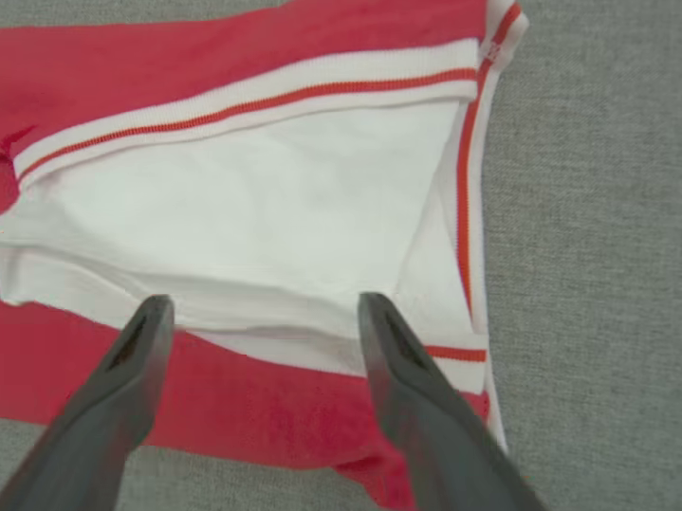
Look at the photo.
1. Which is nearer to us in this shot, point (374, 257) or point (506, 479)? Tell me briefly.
Should be point (506, 479).
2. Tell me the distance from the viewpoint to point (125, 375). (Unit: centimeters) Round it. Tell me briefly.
Around 7 cm.
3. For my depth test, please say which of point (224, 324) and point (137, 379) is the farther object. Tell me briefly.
Farther: point (224, 324)
